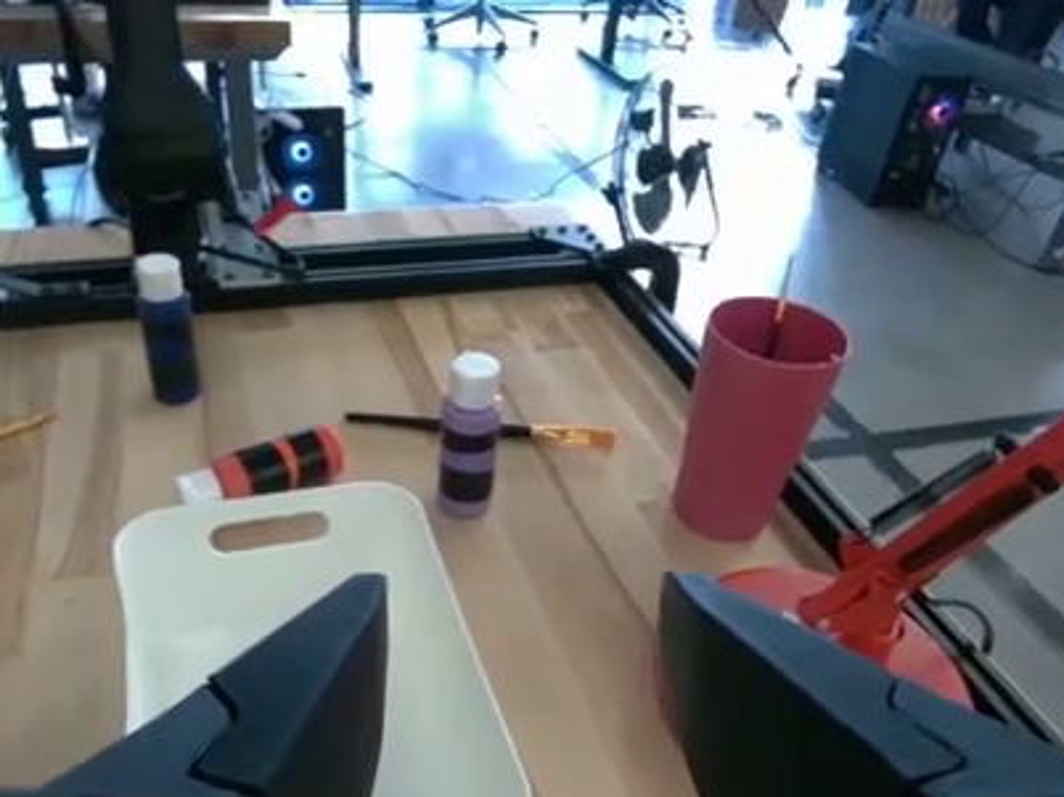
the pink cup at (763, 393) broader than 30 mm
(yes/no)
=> Yes.
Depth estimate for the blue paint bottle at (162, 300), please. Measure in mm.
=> It's about 551 mm away.
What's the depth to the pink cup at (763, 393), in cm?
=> Depth: 45.0 cm.
